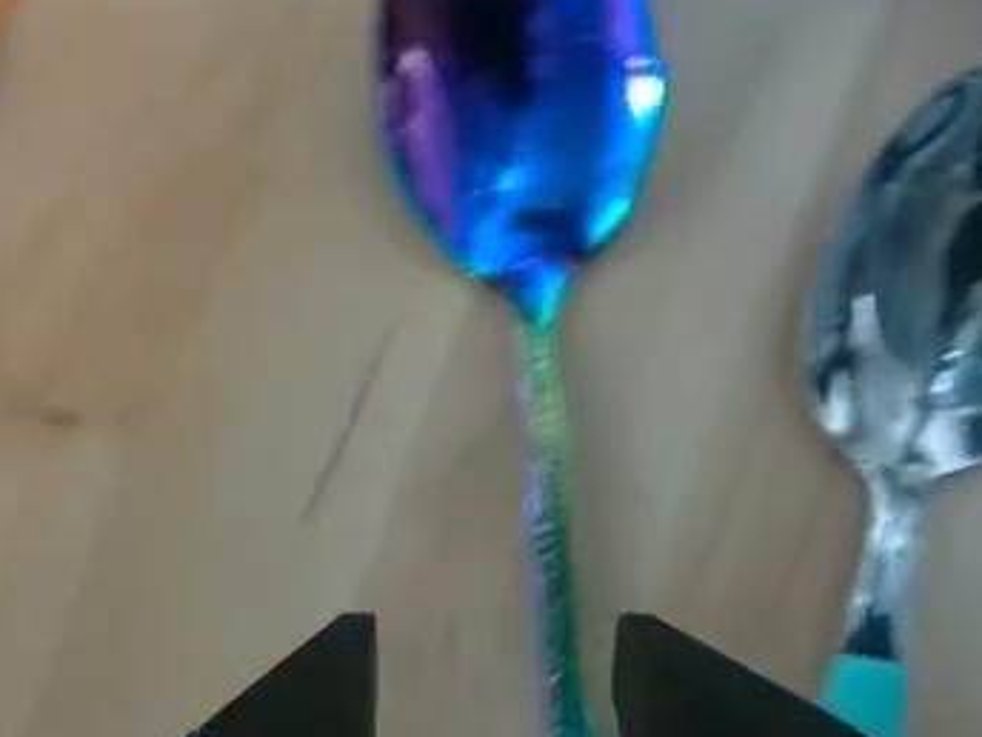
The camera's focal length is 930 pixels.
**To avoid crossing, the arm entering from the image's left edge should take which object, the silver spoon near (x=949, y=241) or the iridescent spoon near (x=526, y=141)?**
The iridescent spoon

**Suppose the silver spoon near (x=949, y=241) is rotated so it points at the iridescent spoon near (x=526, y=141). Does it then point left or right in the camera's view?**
Left

